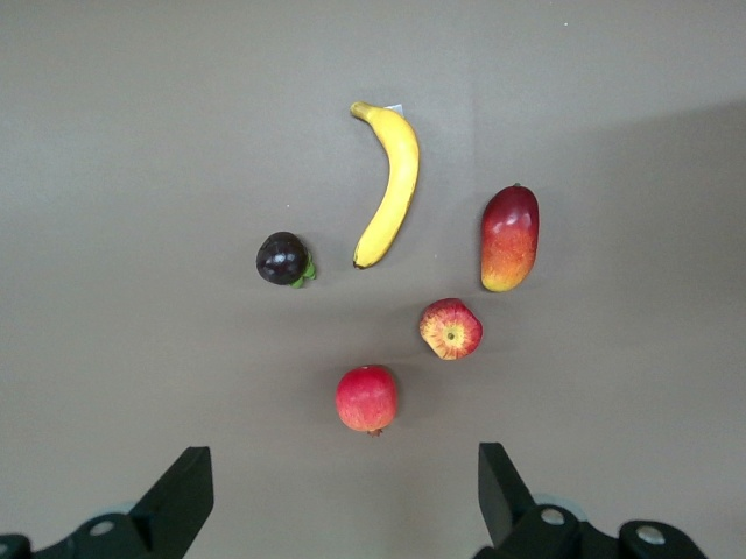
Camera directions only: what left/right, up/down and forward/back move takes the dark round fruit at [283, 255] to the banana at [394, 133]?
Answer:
12.5 centimetres right, 13.5 centimetres up and 1.2 centimetres back.
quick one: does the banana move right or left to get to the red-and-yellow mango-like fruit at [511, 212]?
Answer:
Right.
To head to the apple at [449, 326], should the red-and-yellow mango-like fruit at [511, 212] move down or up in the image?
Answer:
Down.
